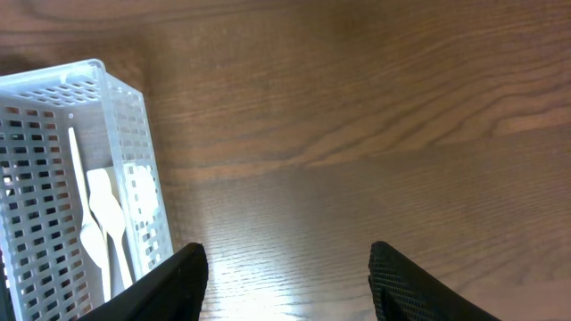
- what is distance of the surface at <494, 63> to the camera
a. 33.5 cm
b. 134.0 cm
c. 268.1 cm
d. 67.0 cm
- a
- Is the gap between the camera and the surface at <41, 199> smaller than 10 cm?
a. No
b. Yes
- a
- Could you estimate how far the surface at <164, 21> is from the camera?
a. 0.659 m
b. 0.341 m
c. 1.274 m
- b
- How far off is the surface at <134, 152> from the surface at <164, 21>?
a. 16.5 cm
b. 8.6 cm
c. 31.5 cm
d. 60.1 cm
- a
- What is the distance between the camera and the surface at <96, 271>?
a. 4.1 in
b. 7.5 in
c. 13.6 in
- c
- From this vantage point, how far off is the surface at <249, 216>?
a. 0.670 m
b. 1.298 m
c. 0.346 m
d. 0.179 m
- c
